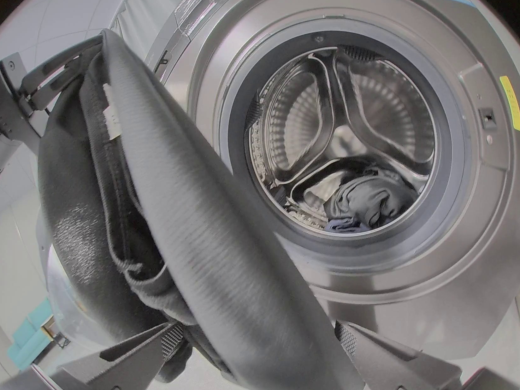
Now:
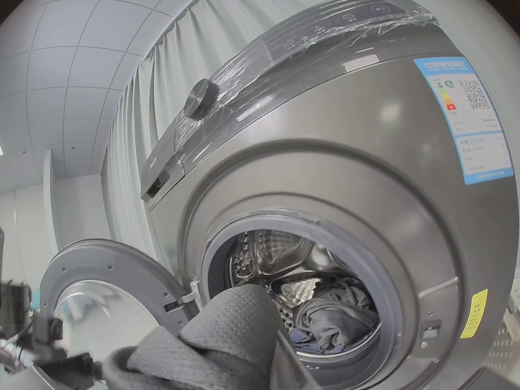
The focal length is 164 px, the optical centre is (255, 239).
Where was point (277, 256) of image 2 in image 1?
[293, 158]
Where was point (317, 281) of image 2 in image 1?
[343, 174]
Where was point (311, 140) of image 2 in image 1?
out of view
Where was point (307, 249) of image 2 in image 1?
[327, 138]
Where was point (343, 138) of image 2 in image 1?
out of view
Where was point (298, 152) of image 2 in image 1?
out of view
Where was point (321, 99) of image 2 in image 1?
out of view
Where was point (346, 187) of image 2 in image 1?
out of view
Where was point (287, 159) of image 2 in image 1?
out of view
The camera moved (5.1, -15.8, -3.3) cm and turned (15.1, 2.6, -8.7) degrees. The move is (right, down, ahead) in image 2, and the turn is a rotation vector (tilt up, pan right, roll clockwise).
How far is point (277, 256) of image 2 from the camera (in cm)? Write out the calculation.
In image 1: (293, 158)
Lens distortion: too large to triangulate
Estimated depth: about 54.1 cm
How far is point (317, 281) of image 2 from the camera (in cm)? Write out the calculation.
In image 1: (343, 174)
Lens distortion: too large to triangulate
Estimated depth: about 47.9 cm
